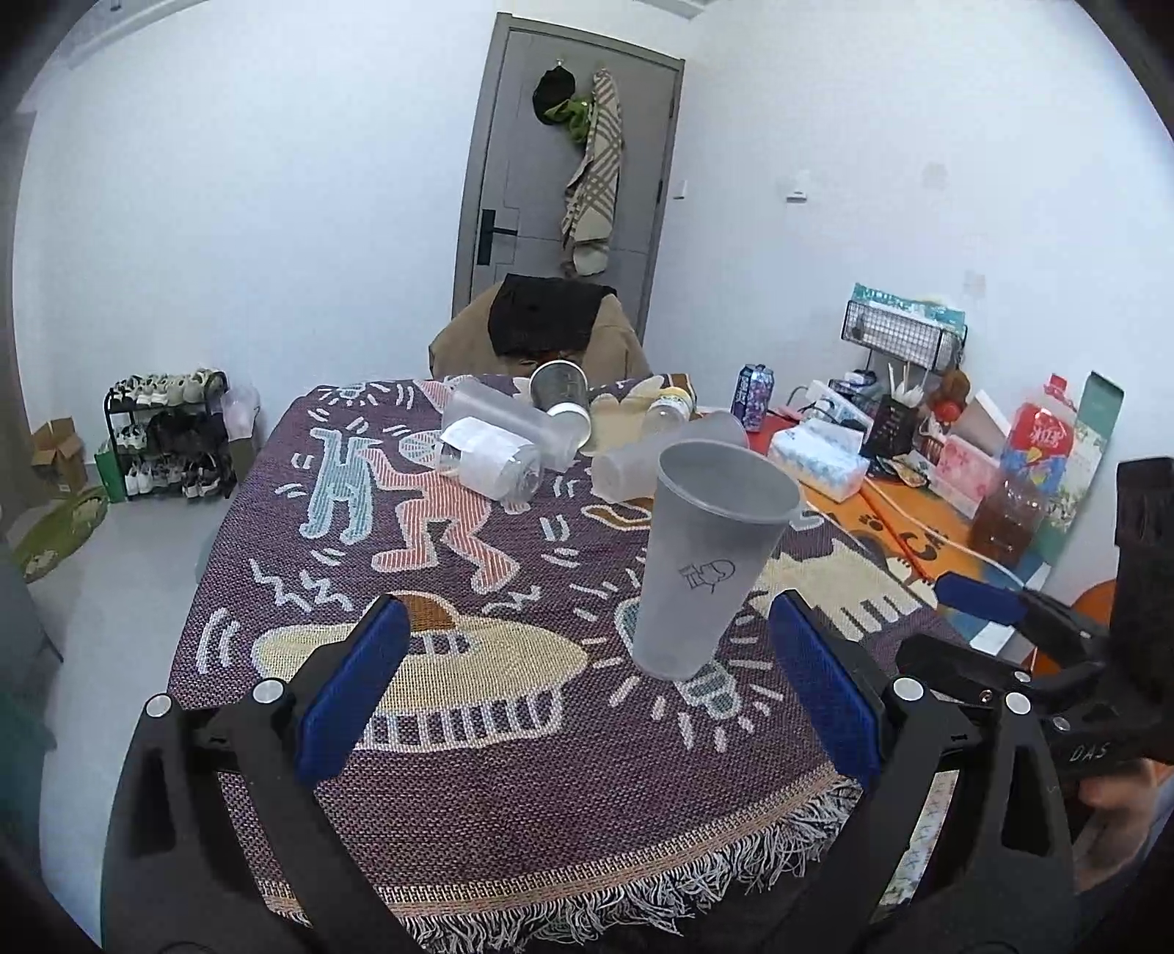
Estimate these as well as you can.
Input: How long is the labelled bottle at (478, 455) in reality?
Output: 11.4 centimeters
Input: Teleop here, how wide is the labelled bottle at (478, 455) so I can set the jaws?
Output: 6.9 centimeters
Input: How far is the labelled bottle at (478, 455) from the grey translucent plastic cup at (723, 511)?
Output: 29.0 centimeters
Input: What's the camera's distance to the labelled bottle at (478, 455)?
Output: 43.8 centimeters
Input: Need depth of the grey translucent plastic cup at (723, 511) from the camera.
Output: 20.6 centimeters
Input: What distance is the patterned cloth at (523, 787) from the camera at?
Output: 20.3 centimeters
